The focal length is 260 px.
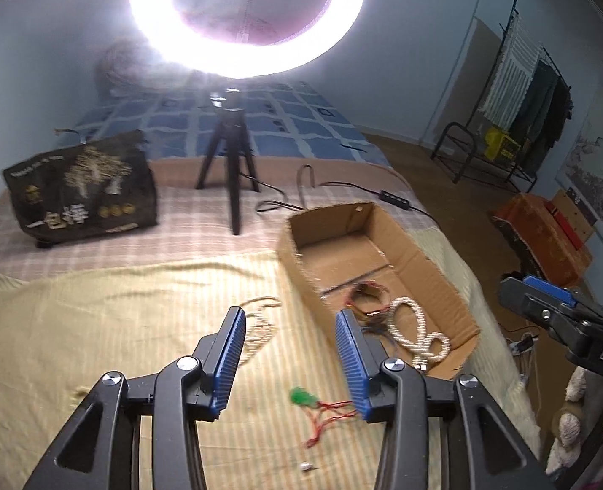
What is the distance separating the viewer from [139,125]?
57.7 centimetres

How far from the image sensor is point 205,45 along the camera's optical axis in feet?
0.683

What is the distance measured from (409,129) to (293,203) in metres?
1.893

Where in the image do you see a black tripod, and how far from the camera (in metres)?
(229,168), 0.337 metres

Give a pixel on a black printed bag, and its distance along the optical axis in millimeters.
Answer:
[85,193], 253 millimeters

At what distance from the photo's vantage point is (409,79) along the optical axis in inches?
59.29

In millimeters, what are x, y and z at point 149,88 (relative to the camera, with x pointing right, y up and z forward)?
(-585, 623, 757)

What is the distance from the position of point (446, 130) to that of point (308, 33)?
1858mm

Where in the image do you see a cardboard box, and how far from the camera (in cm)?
(407, 263), 36.2 cm

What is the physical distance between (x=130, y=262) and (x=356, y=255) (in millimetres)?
323

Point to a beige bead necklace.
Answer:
[260, 324]

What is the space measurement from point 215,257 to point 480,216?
1669 millimetres

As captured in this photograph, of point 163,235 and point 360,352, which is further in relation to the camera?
point 163,235

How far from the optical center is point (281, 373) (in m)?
0.249

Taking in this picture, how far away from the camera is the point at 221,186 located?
0.438m

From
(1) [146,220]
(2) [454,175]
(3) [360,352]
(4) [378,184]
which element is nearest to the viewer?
(3) [360,352]

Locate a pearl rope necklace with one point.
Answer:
(418,332)

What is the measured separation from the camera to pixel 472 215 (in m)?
1.368

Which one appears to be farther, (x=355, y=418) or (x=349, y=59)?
(x=349, y=59)

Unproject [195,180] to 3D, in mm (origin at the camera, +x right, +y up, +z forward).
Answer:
(-191, 117, 433)

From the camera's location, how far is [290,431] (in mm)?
208

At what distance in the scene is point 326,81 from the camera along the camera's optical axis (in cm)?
143.9
